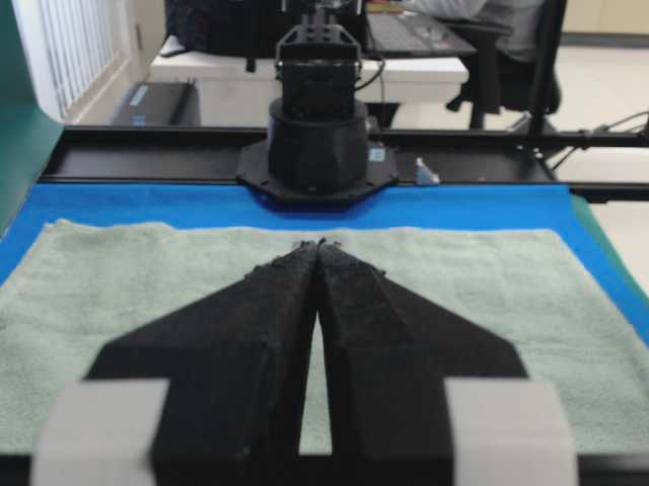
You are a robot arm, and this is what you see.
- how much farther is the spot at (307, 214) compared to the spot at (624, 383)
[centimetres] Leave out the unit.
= 65.8
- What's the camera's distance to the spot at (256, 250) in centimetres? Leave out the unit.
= 66.9
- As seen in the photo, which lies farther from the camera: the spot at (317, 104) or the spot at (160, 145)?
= spot at (160, 145)
